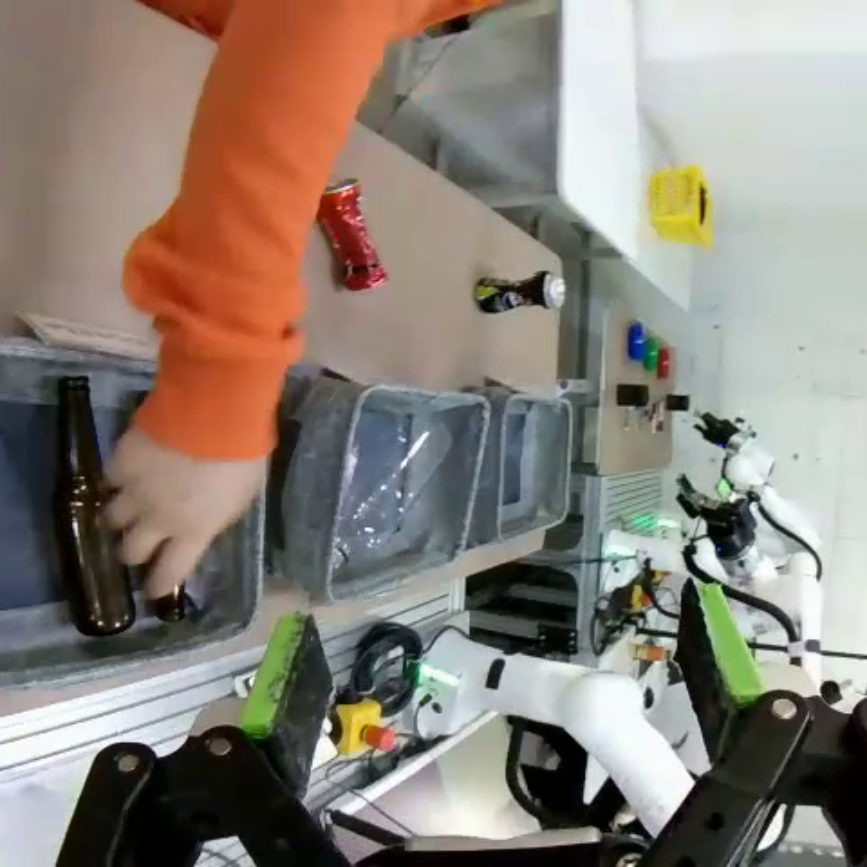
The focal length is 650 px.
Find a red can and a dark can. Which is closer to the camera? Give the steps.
Red can: at (349, 233), depth ≈ 67.5 cm
Dark can: at (517, 291), depth ≈ 96.9 cm
Compare the depths: 67.5 < 96.9
Answer: red can
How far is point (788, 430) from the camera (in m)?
3.420
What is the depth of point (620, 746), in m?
0.944
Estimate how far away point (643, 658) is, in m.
2.419
